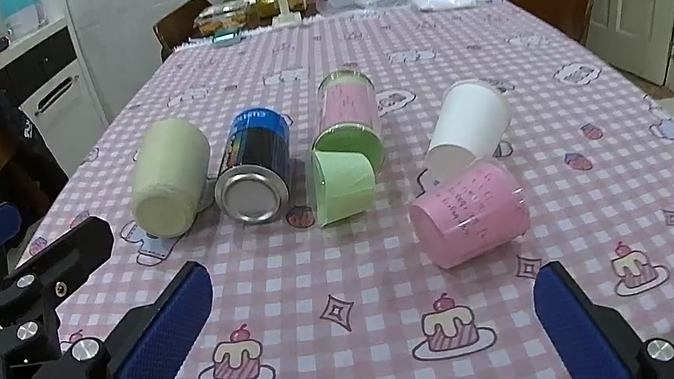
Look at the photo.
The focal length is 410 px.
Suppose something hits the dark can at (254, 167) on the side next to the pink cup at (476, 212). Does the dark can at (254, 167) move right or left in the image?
left
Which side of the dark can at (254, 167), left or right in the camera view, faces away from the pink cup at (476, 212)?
left
